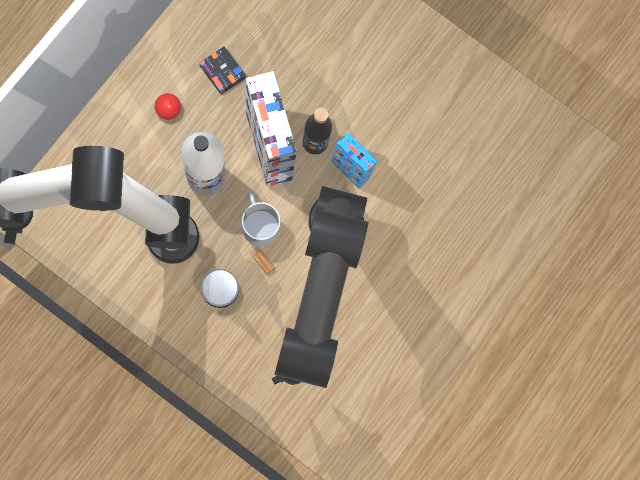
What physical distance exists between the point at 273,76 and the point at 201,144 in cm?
22.2

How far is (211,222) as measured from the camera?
2.696 meters

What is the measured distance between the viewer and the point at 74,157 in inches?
82.35

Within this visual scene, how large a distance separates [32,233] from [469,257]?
0.998 metres

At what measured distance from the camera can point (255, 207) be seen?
2.656 m

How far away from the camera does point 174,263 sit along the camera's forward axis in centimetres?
266.8

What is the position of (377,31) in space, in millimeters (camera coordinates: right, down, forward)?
(137, -496, 2802)

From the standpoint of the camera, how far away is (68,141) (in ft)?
8.888

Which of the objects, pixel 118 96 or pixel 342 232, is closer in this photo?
pixel 342 232

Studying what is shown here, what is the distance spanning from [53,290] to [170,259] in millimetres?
771

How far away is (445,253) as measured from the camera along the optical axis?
2.717 m

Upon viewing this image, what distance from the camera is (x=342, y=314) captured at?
267.7 centimetres

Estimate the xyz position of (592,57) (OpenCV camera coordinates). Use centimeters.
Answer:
(81.1, -54.3, 350.6)

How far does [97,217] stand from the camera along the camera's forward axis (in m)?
2.682

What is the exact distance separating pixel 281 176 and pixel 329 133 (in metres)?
0.150

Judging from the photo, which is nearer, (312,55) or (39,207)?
(39,207)

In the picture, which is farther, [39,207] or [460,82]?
[460,82]
